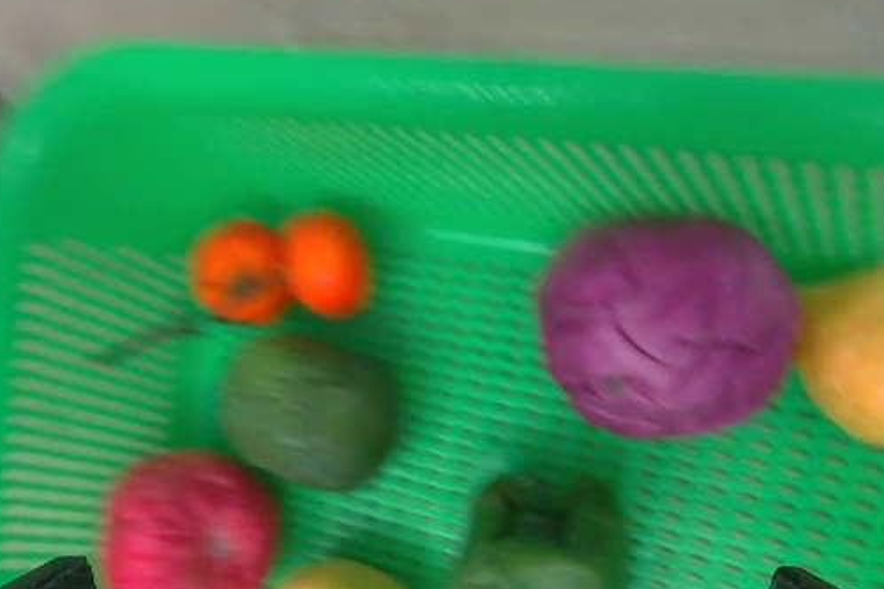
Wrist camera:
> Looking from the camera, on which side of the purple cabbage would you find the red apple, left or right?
left
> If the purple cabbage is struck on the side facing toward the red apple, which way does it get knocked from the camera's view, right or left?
right
